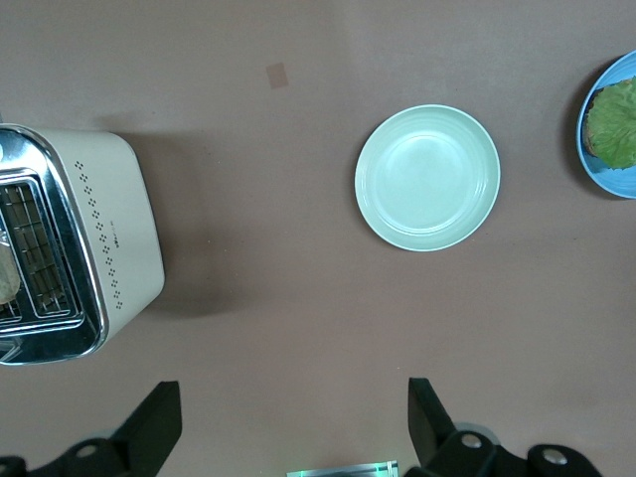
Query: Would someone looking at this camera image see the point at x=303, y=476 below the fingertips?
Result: yes
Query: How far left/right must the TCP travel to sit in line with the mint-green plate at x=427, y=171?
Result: 15.9 cm to the right
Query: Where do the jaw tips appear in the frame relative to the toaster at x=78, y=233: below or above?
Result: below
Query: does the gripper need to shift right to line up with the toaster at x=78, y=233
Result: no
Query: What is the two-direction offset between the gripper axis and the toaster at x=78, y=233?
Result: 23.4 cm to the left, 5.2 cm up
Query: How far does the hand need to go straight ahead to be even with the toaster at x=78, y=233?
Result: around 22.4 cm
